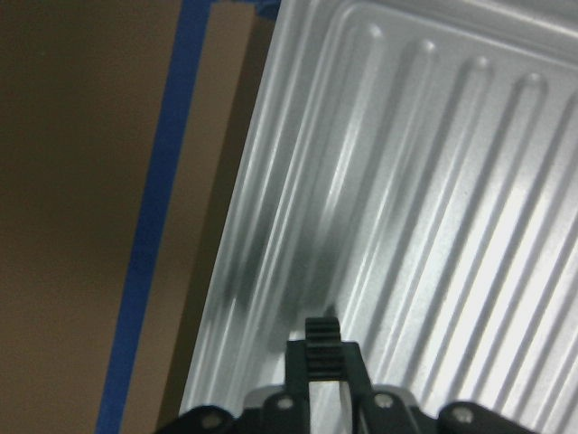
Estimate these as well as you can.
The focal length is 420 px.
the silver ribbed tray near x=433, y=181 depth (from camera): 15.3 cm
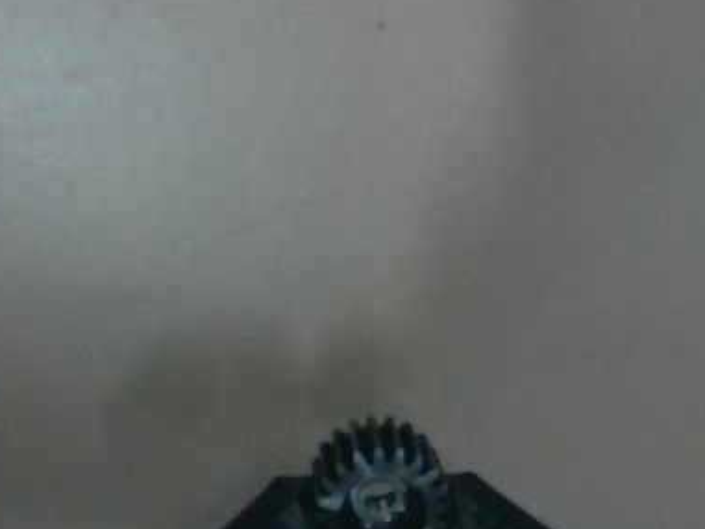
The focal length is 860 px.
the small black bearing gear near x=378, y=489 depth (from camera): 14.3 cm
